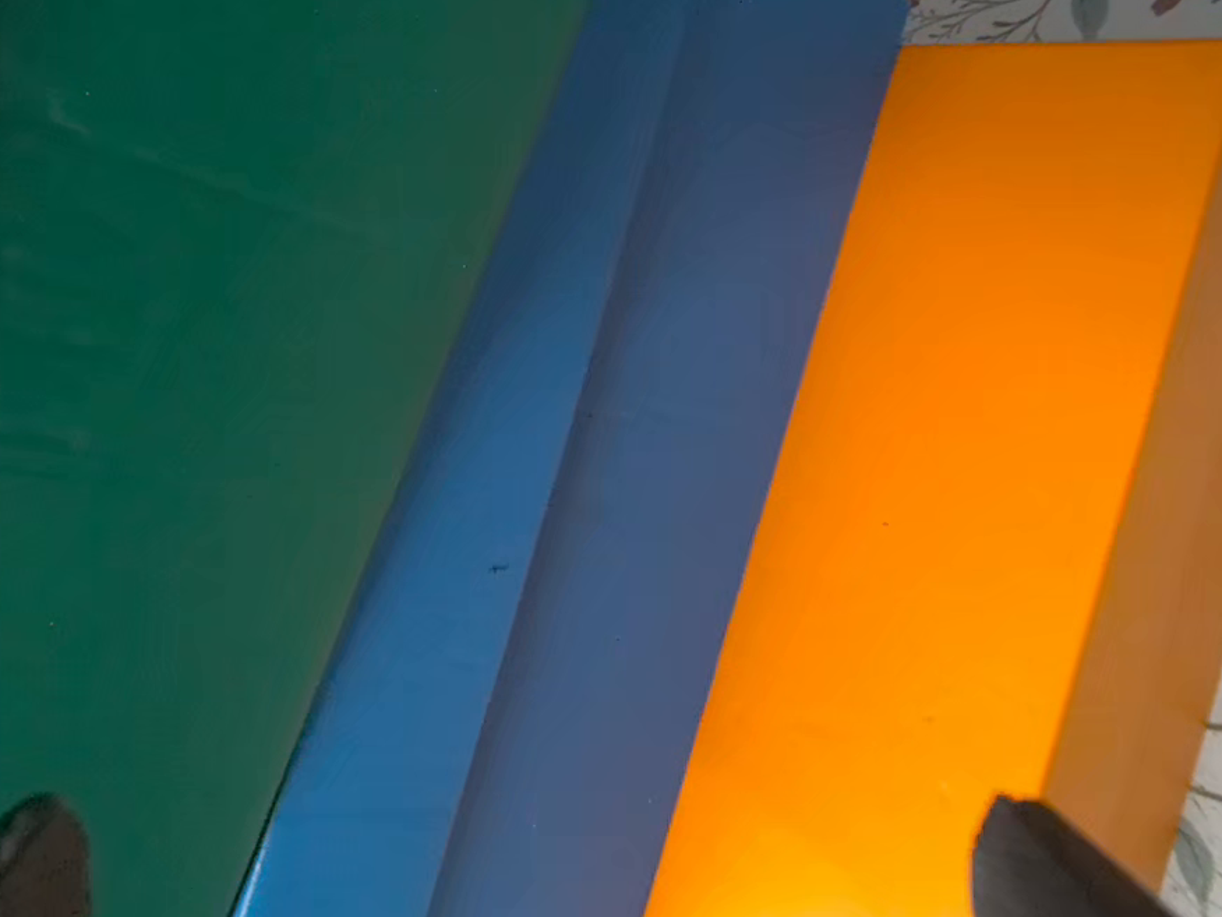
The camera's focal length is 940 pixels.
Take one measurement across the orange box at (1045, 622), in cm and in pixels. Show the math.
Real size ~ 12.6 cm
Edge pixels: (758, 530), (1217, 678)
Size in pixels = sqrt((1217 - 758)**2 + (678 - 530)**2) = 482 px
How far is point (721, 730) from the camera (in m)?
0.238
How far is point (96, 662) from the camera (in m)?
0.136
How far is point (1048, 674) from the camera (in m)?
0.185
